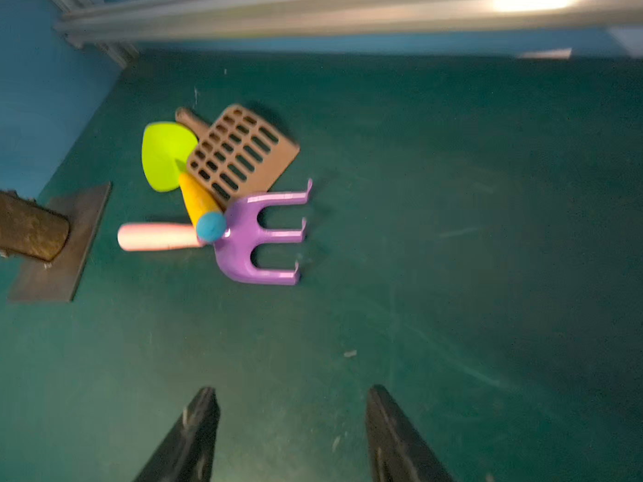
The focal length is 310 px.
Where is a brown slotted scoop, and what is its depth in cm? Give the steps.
Pixel: (244, 153)
Edge pixels: (197, 180), (254, 112)
Apparent size = √((254 − 197)² + (180 − 112)²) = 89 px
Real size ≈ 8.2 cm
Distance = focal length × real size ÷ apparent size = 310 × 8.2 ÷ 89 = 28.6 cm
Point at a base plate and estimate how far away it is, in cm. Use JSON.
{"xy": [44, 282], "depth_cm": 38.5}
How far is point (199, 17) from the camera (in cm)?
31.8
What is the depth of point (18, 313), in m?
0.389
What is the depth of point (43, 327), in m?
0.354
